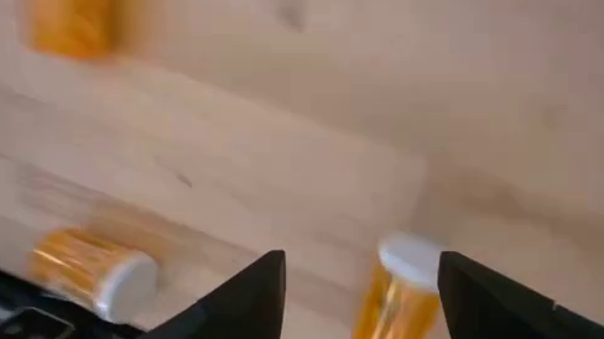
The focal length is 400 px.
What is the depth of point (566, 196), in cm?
22.4
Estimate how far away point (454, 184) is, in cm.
23.4
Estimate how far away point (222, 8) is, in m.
0.24
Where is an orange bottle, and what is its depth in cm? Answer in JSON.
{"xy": [395, 304], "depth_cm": 21.7}
